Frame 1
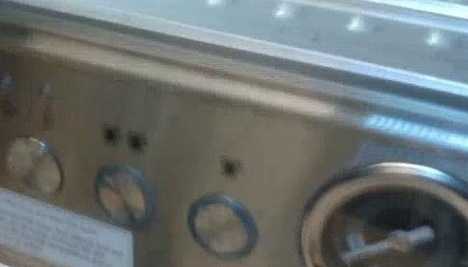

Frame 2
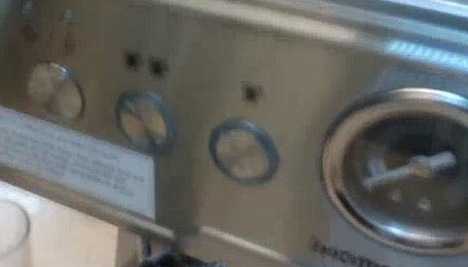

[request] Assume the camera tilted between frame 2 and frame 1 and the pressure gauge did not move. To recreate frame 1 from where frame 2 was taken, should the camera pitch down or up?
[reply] Up
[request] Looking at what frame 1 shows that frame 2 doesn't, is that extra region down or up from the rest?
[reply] Up
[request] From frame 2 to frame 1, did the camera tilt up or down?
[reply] Up
